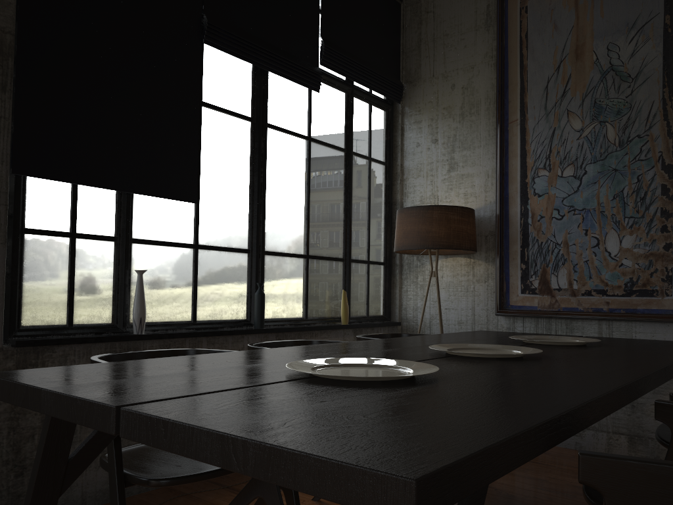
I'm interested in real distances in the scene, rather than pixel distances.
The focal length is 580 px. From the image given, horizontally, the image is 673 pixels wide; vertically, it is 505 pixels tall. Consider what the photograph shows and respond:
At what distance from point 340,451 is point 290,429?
7.2 inches

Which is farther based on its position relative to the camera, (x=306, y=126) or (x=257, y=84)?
(x=306, y=126)

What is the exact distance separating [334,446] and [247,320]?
3.56 m

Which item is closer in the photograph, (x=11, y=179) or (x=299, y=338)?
(x=11, y=179)

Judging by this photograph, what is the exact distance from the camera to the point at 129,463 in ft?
7.60

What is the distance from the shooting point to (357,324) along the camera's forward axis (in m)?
5.38

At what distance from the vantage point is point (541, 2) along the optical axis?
5192 millimetres

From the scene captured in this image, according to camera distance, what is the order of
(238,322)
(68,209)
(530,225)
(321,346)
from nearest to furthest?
1. (321,346)
2. (68,209)
3. (238,322)
4. (530,225)

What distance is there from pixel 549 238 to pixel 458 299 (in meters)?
1.05

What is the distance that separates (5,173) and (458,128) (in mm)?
4059

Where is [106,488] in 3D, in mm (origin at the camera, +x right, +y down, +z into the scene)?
(-1376, 1299, 3491)

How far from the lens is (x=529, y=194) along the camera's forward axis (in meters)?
5.19

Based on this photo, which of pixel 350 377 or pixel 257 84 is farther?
pixel 257 84

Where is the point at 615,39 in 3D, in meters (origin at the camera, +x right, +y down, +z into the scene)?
(2.29, -1.90, 4.79)

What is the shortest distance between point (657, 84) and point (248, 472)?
4786 millimetres

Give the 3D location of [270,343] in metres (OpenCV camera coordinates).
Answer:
(-0.39, 0.42, 3.41)

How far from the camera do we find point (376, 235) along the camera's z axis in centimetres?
591

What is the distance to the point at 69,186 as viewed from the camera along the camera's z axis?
344 centimetres

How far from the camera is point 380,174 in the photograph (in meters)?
5.97

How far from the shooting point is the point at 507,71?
5.36 meters

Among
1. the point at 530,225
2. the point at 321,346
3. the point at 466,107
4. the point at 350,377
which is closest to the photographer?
the point at 350,377

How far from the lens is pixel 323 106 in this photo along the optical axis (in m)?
5.28

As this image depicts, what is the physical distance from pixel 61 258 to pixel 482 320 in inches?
145
